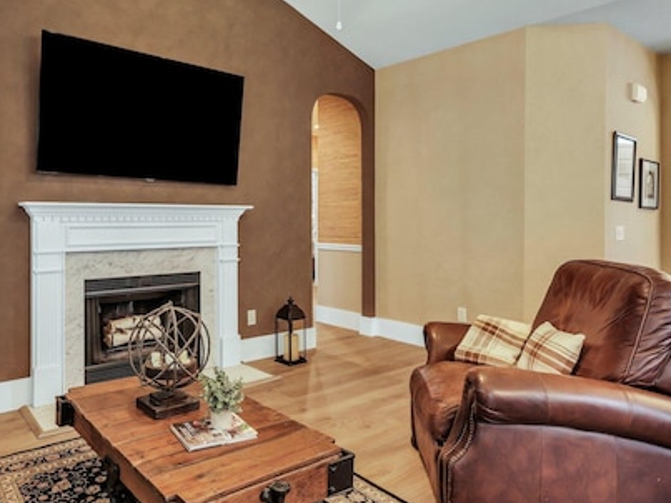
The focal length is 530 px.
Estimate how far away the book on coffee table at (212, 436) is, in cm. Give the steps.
Edge pixels: (177, 439), (251, 426)
Physical size ≈ 25.3 cm
Apparent size = √((251 - 177)² + (439 - 426)²) = 75 px
Depth = focal length × physical size / apparent size = 530 × 25.3 / 75 = 178.8 cm
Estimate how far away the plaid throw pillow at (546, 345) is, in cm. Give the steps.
Edge pixels: (524, 343), (577, 362)
Physical size ≈ 24.2 cm
Apparent size = √((577 - 524)² + (362 - 343)²) = 56 px
Depth = focal length × physical size / apparent size = 530 × 24.2 / 56 = 229.0 cm
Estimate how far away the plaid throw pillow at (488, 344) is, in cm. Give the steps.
Edge pixels: (454, 358), (530, 326)
Physical size ≈ 40.8 cm
Apparent size = √((530 - 454)² + (358 - 326)²) = 82 px
Depth = focal length × physical size / apparent size = 530 × 40.8 / 82 = 263.7 cm
